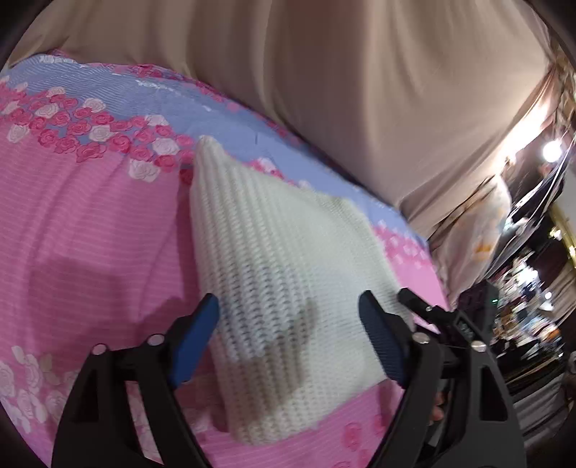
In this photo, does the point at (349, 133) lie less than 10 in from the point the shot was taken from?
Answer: Nope.
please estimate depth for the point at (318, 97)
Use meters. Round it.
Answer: Close to 0.43 m.
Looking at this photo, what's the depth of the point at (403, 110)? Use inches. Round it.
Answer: It's roughly 17 in from the lens.
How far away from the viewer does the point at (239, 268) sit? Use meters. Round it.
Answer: About 0.14 m.
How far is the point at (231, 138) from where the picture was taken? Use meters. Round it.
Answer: It's about 0.35 m away.
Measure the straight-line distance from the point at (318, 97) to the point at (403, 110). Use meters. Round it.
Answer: About 0.22 m.
